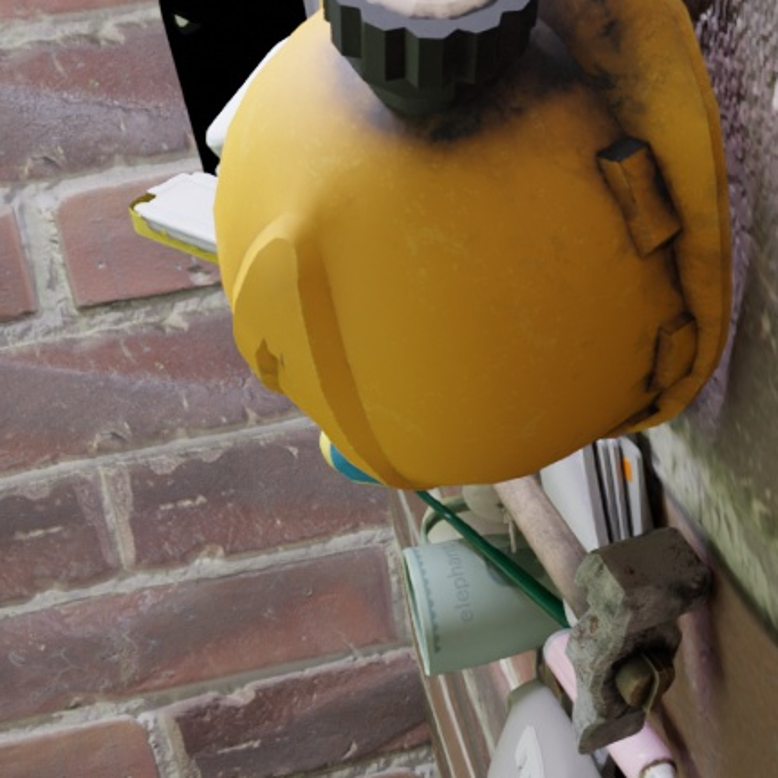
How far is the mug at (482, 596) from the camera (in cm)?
105.1
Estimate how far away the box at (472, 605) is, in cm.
123.0
